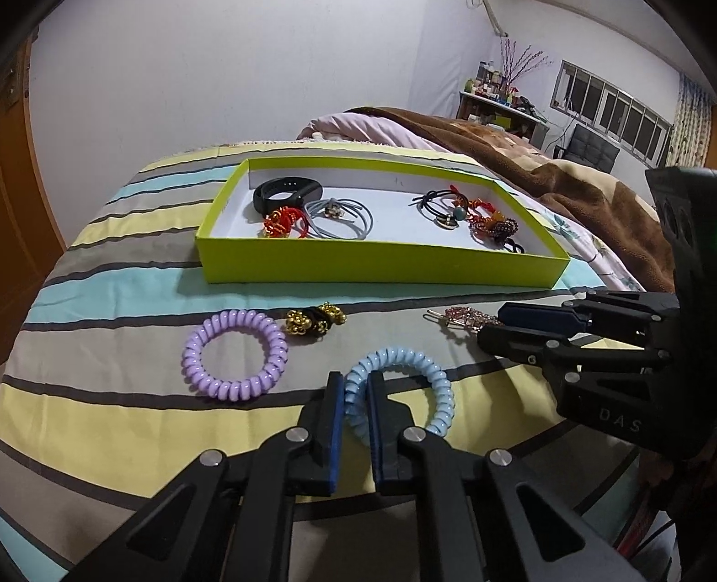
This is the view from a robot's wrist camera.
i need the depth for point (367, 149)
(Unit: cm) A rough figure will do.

40

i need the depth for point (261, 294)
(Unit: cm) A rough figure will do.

16

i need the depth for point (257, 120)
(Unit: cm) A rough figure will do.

105

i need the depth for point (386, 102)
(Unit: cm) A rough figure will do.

146

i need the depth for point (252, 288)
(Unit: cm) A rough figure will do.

16

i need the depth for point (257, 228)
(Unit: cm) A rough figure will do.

20

